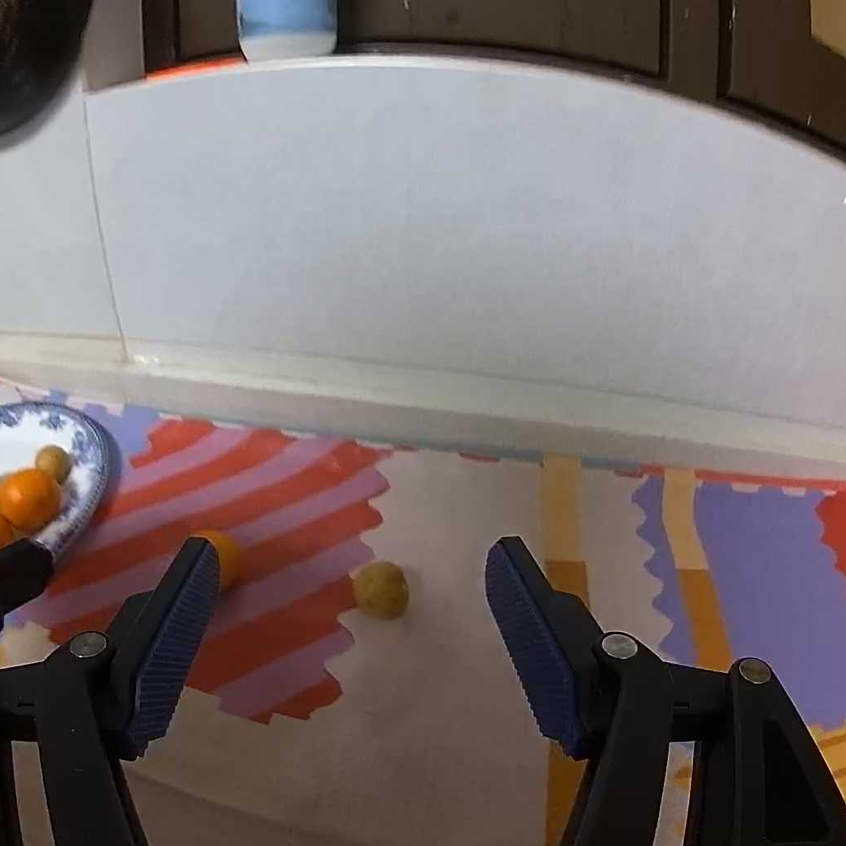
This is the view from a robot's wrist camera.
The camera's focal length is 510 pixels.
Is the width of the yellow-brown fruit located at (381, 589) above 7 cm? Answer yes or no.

No

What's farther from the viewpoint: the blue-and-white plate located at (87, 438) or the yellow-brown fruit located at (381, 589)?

I'd go with the blue-and-white plate.

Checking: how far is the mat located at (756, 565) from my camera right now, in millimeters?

It's roughly 240 mm from the lens.

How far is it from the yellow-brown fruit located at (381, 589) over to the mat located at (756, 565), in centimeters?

24.9 cm or so.

